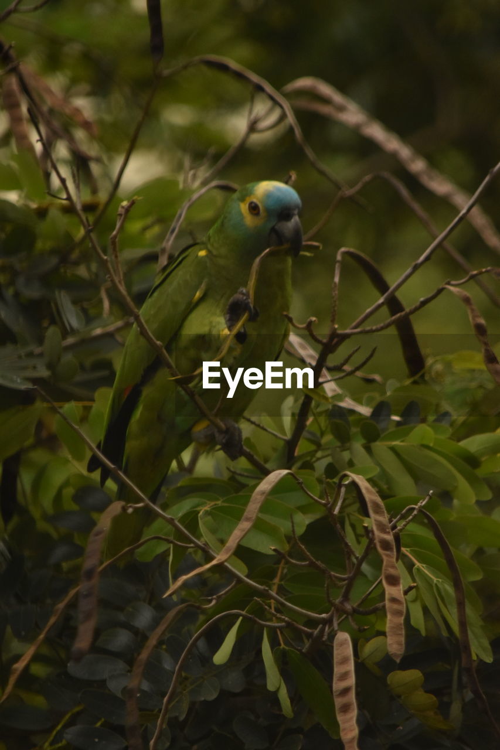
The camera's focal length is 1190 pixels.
| the dried seed pod located at (x=387, y=568) span | 6in |
